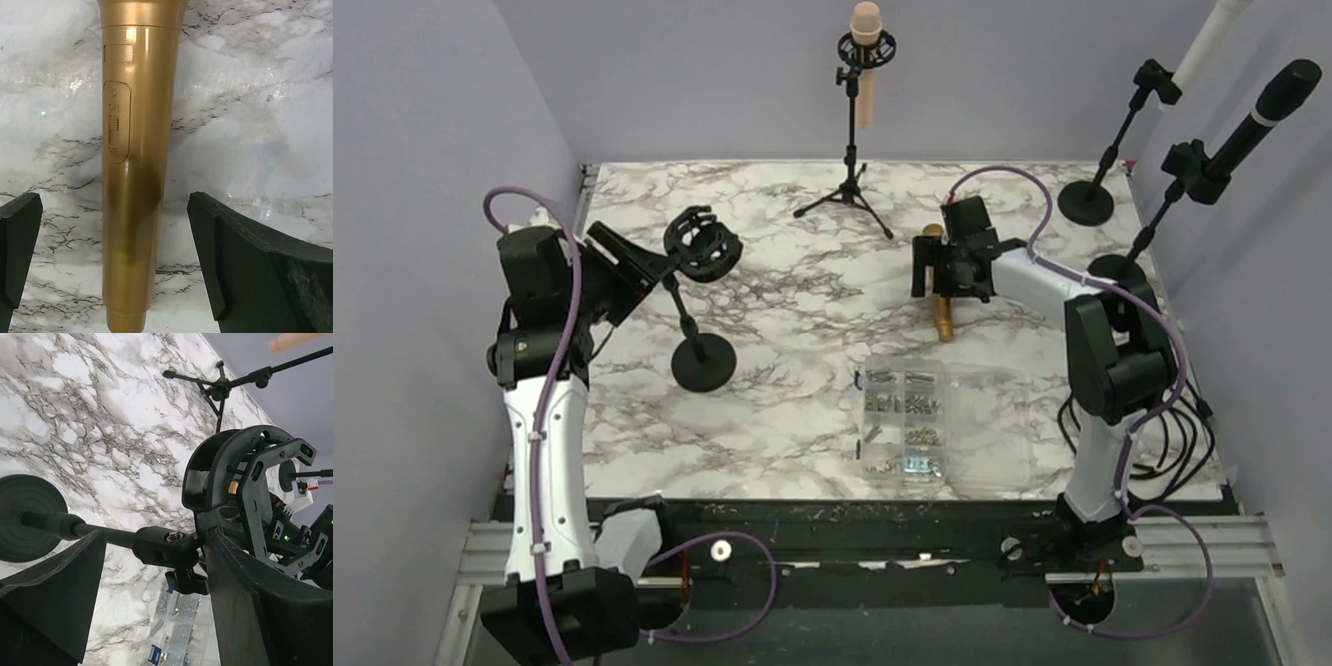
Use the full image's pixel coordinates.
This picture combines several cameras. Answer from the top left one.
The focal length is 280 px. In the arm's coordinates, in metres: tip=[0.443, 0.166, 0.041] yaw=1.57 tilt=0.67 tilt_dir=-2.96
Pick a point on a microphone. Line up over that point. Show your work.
Microphone: at (135, 154)
Spot straight below the gripper: (114, 199)
Gap right in the image: about 0.013 m
Gap up in the image: about 0.027 m
Image right, in the arm's axes = (cos(yaw), sin(yaw)) = (cos(1.57), sin(1.57)) = (0.001, 1.000)
Image up, in the arm's axes = (-sin(yaw), cos(yaw)) = (-1.000, 0.001)
Move = gap right * image right + gap up * image up = 0.013 * (0.001, 1.000) + 0.027 * (-1.000, 0.001) = (-0.027, 0.013) m
Goal = tip + move = (0.443, 0.166) + (-0.027, 0.013) = (0.416, 0.179) m
Distance to move = sqrt((-0.027)^2 + 0.013^2) = 0.030 m
Lined up to begin with (within 0.02 m)? 0.030 >= 0.02, so no
